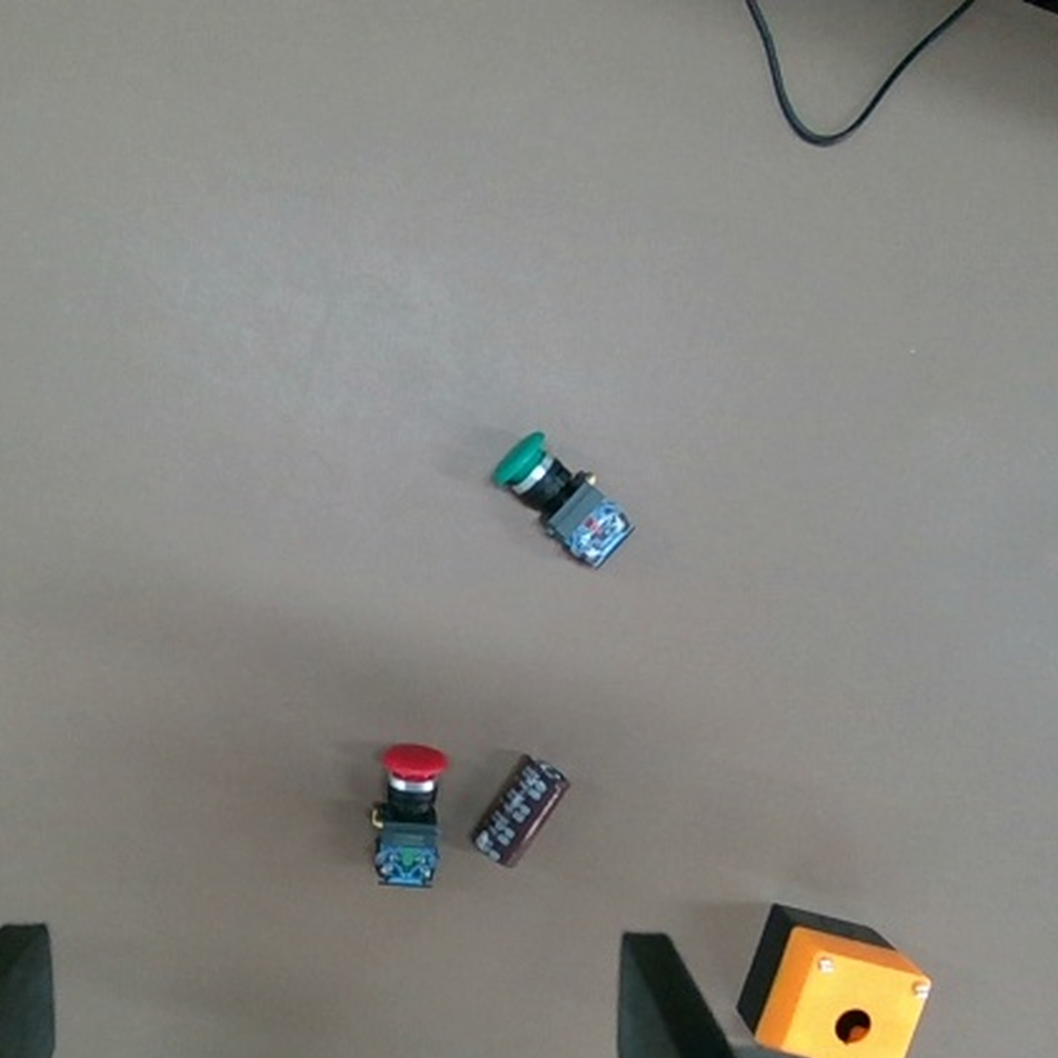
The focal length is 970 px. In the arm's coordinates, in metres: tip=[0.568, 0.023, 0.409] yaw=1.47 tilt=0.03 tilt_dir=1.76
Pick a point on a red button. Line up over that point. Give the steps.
Red button: pixel (411, 761)
Going straight down, the gripper lands at: (364, 630)
Gap right in the picture ≈ 0.026 m
Gap up in the picture ≈ -0.073 m
Picture right, in the arm's axes = (cos(yaw), sin(yaw)) = (cos(1.47), sin(1.47)) = (0.101, 0.995)
Picture up, in the arm's axes = (-sin(yaw), cos(yaw)) = (-0.995, 0.101)
Move = gap right * picture right + gap up * picture up = 0.026 * (0.101, 0.995) + (-0.073) * (-0.995, 0.101) = (0.075, 0.018) m
Target = tip + move = (0.568, 0.023) + (0.075, 0.018) = (0.643, 0.041) m
Distance to move = sqrt(0.075^2 + 0.018^2) = 0.077 m
Lined up already (within 0.02 m)? 0.077 >= 0.02, so no
